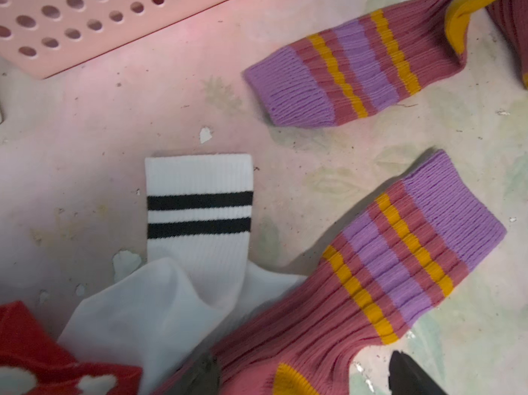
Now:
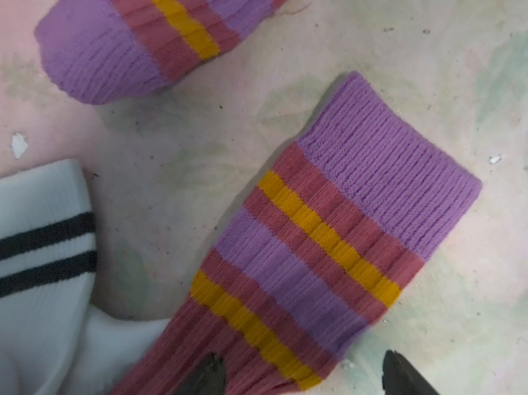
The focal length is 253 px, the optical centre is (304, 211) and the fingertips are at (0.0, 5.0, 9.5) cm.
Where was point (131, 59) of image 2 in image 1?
[321, 108]
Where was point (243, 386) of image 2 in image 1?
[347, 332]
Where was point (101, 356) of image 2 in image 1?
[257, 288]
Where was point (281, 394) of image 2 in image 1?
[367, 345]
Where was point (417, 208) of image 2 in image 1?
[470, 236]
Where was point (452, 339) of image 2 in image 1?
[479, 329]
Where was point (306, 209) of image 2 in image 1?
[402, 222]
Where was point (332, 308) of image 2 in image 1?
[412, 290]
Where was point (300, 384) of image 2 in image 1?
[383, 339]
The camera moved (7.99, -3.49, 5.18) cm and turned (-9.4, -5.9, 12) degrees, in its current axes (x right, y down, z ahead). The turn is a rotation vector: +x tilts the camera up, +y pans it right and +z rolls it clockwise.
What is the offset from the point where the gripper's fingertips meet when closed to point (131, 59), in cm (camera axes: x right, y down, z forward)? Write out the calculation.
Same point in image 1: (321, 108)
Lens distortion: small
Corrected for the turn = (321, 108) rotated by (9.4, 5.9, -12) degrees = (321, 50)
Parallax in x = 321 - 131 = 190 px
Pixels from centre = 321 - 304 = 17 px
Depth = (focal length × move right - pixels from centre × move ahead) / parallax = (253 × 7.99 - 17 × 5.18) / 190 = (2021.47 - 88.06) / 190 = 1933.41 / 190 = 10.2 cm
Right of the camera ≈ -7.0 cm
Down from the camera ≈ -5.8 cm
Offset = (right, down, depth) - fingertips = (-7.0, -5.8, 10.2) - (0.0, 5.0, 9.5) = (-7.0, -10.8, 0.7) cm
If I closed now, would that point be between the fingertips? no
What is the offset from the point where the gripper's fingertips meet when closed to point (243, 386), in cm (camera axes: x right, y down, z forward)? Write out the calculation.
Same point in image 1: (347, 332)
Lens distortion: small
Corrected for the turn = (347, 332) rotated by (9.4, 5.9, -12) degrees = (390, 273)
Parallax in x = 390 - 243 = 147 px
Pixels from centre = 390 - 304 = 86 px
Depth = (focal length × move right - pixels from centre × move ahead) / parallax = (253 × 7.99 - 86 × 5.18) / 147 = (2021.47 - 445.48) / 147 = 1575.99 / 147 = 10.7 cm
Right of the camera ≈ -2.6 cm
Down from the camera ≈ 6.9 cm
Offset = (right, down, depth) - fingertips = (-2.6, 6.9, 10.7) - (0.0, 5.0, 9.5) = (-2.6, 1.9, 1.2) cm
If I closed now, would that point be between the fingertips? no
